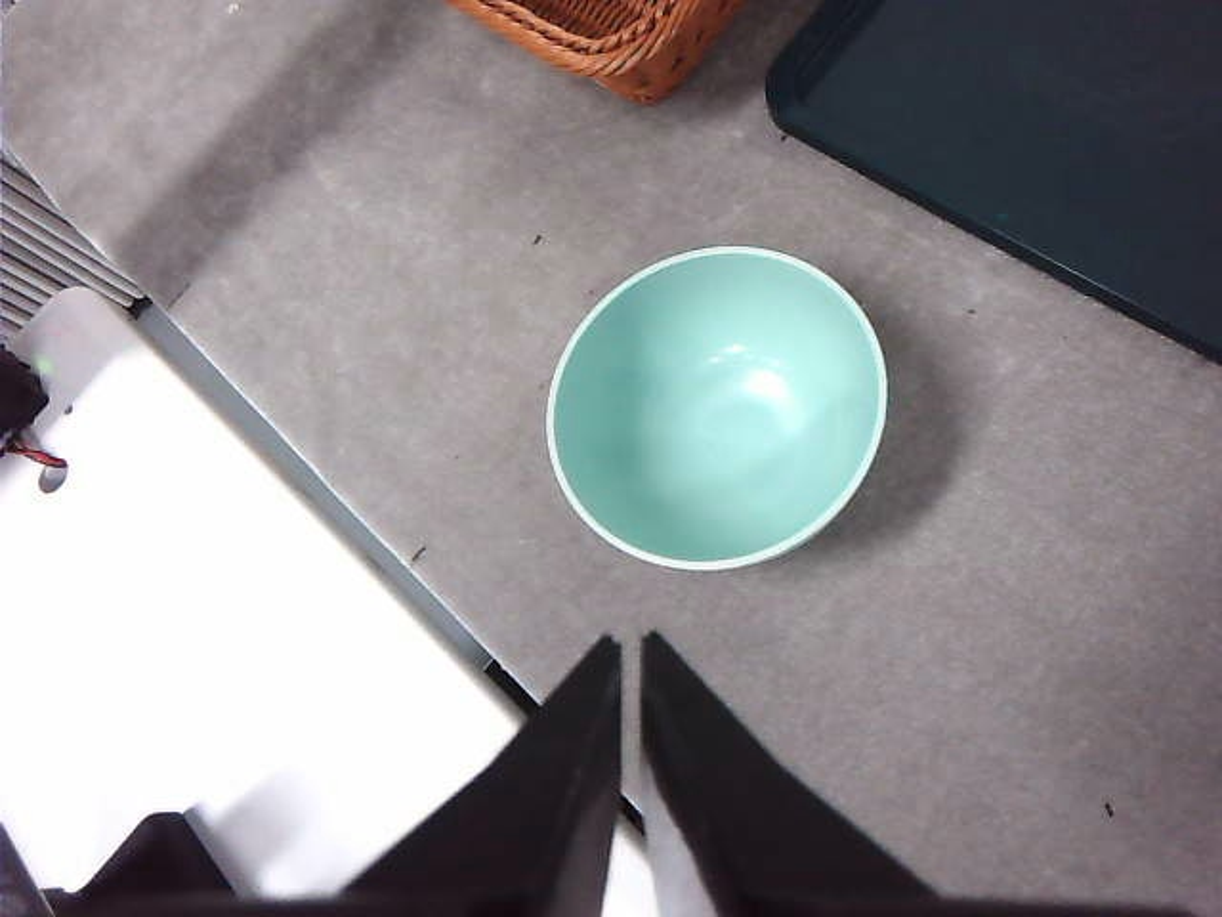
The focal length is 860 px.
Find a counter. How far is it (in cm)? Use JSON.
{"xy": [993, 631], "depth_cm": 29.8}
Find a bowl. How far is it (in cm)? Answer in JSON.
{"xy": [716, 405], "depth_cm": 35.6}
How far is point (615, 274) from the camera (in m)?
0.393
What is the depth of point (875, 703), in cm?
30.2
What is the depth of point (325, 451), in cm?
41.1
